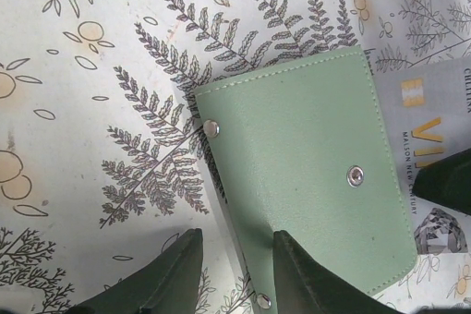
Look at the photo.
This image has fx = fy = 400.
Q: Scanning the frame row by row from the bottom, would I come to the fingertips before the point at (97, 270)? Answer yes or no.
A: No.
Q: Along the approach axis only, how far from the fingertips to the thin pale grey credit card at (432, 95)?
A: Still 56 mm.
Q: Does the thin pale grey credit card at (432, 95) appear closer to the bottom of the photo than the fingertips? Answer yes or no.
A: No.
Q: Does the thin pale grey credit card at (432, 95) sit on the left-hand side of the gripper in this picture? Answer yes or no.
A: no
